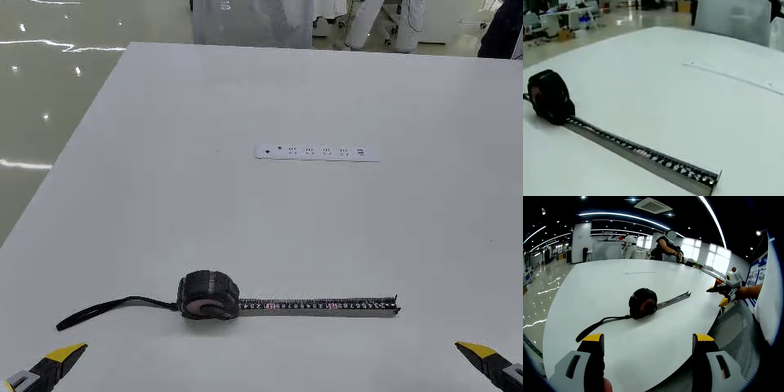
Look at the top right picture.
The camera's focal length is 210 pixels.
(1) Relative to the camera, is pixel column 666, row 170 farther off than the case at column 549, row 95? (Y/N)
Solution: N
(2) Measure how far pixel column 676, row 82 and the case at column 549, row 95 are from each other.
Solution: 25.0 cm
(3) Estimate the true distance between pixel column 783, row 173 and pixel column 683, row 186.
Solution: 14.0 cm
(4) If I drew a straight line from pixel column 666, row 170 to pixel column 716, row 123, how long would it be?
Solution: 12.4 cm
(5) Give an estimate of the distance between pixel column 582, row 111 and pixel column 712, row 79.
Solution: 28.1 cm
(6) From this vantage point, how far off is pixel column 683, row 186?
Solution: 21.6 cm
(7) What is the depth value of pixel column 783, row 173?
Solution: 22.7 cm
